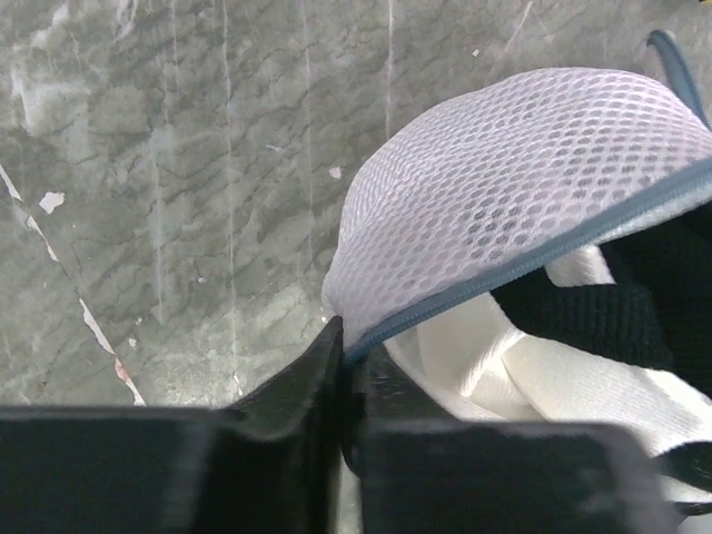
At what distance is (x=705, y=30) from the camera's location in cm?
30.9

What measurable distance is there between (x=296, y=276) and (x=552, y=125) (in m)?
0.13

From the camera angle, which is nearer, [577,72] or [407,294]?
[407,294]

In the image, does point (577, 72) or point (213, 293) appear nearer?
point (577, 72)

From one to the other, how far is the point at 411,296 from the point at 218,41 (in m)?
0.15

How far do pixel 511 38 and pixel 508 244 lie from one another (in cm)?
19.4

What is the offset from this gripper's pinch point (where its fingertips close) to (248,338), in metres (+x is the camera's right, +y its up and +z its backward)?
(-0.046, -0.013, -0.064)

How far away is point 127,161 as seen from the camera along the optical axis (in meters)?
0.19

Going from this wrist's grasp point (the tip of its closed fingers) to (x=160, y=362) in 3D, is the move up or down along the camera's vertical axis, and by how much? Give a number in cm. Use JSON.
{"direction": "down", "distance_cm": 2.1}

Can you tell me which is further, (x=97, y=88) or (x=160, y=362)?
(x=160, y=362)

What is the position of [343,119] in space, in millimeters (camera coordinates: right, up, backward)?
(-6, 67, -218)

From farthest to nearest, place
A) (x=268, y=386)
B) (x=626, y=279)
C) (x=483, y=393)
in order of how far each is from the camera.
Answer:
1. (x=483, y=393)
2. (x=626, y=279)
3. (x=268, y=386)

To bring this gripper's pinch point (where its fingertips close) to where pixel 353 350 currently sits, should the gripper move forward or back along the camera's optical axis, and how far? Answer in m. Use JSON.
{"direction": "back", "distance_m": 0.038}

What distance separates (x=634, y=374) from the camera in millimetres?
115

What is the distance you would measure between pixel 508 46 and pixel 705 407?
20.6cm

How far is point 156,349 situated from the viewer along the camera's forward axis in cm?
19.9

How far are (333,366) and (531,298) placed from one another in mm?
57

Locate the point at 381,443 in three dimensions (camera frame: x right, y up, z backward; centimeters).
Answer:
(0.2, -1.2, -3.3)

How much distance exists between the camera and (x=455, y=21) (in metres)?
0.23

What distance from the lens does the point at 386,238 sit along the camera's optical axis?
0.12m

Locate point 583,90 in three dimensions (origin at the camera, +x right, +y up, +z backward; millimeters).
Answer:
(62, 48, -128)

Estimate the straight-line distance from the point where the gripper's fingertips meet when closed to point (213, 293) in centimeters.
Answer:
8.2

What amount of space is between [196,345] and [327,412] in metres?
0.14

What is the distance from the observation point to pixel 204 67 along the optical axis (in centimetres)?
19.3

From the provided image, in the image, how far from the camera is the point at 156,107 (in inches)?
7.39

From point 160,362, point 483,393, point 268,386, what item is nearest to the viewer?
point 268,386

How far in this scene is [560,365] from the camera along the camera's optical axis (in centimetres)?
13.0
